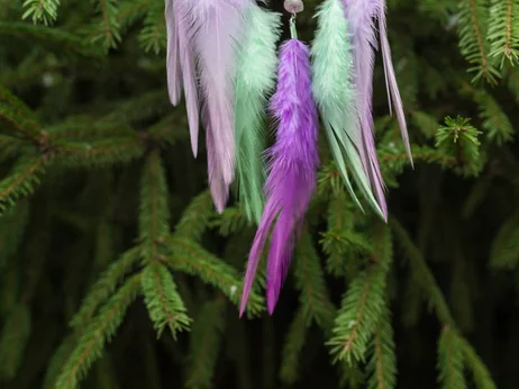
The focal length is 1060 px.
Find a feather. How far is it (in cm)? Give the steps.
Location: (288, 170)
Edge pixels: (270, 311), (303, 44)
Span in pixels = sqrt((303 - 270)^2 + (311 - 44)^2) = 269 px
Actual span ≈ 13.1 cm
Distance = focal length * actual span / span in pixels = 1060 * 13.1 / 269 = 51.6 cm
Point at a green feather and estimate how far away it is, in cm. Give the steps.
Location: (338, 95)
Edge pixels: (325, 2), (361, 207)
Span in pixels = sqrt((361 - 325)^2 + (207 - 2)^2) = 208 px
Actual span ≈ 10.1 cm
Distance = focal length * actual span / span in pixels = 1060 * 10.1 / 208 = 51.5 cm
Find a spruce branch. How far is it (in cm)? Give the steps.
Location: (363, 305)
Edge pixels: (343, 360), (389, 232)
Span in pixels = sqrt((389 - 343)^2 + (360 - 232)^2) = 136 px
Actual span ≈ 8.0 cm
Distance = focal length * actual span / span in pixels = 1060 * 8.0 / 136 = 62.4 cm
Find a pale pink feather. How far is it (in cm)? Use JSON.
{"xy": [217, 46], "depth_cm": 51.4}
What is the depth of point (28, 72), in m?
0.76
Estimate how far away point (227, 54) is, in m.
0.52
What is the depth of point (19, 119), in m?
0.62
